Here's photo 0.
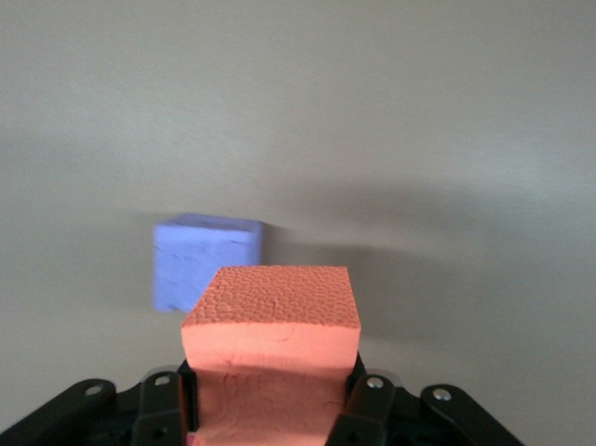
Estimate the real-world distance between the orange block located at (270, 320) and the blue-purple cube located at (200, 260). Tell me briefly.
Approximately 127 mm.

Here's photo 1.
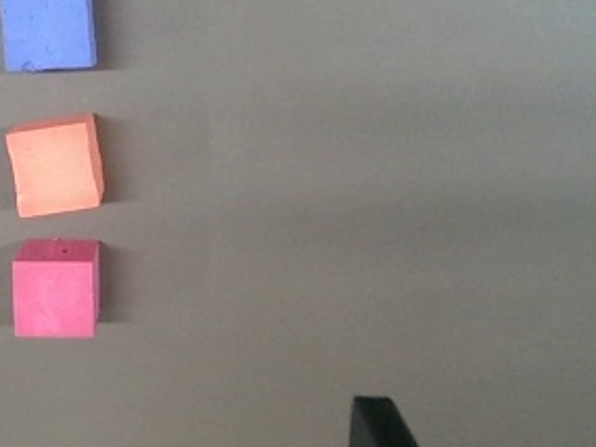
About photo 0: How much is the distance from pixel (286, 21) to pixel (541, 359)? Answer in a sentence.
The distance is about 339 mm.

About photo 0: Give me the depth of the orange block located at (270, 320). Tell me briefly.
117 mm.

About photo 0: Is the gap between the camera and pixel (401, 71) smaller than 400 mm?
Yes.

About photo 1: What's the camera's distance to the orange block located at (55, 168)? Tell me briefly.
Roughly 571 mm from the viewpoint.

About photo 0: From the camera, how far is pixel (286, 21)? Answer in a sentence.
I'd say 261 mm.

